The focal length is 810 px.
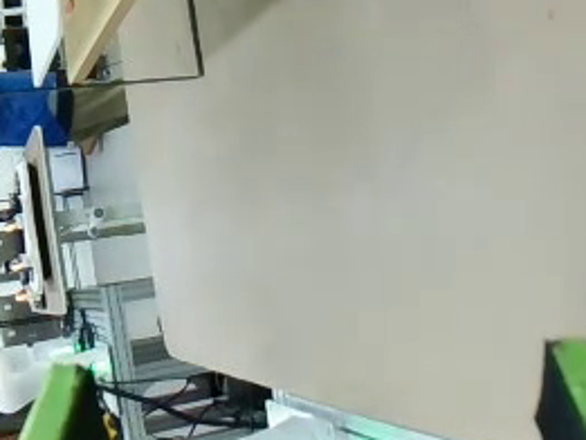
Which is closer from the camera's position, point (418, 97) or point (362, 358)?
point (418, 97)

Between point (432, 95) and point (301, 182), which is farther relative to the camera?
point (301, 182)

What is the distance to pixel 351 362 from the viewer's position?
0.702m

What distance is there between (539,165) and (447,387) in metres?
0.196

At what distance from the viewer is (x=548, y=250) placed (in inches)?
17.83

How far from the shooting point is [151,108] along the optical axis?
1186 mm

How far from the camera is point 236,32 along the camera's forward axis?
2.730ft

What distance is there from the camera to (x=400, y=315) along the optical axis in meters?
0.618

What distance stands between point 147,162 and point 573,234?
0.904 metres

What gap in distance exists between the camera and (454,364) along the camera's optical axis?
1.835ft

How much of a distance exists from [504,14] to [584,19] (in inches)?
2.66

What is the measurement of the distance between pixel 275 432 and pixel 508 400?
68.6cm

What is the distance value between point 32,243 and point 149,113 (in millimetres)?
1453

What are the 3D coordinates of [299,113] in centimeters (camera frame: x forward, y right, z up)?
(72.5, 0.6, 9.6)

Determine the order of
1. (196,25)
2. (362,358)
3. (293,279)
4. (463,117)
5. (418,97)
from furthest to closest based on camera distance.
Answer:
1. (196,25)
2. (293,279)
3. (362,358)
4. (418,97)
5. (463,117)

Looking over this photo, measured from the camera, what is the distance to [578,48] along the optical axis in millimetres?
404

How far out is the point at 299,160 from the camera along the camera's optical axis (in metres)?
0.740

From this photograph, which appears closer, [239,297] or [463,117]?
[463,117]

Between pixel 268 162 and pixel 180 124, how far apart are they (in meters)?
0.290

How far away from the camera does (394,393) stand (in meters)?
0.642

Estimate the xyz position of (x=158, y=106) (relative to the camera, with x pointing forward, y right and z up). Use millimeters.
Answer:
(1151, -196, 163)

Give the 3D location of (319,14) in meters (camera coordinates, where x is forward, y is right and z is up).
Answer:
(0.662, 0.023, 0.172)

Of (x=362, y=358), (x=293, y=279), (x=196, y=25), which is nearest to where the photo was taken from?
(x=362, y=358)
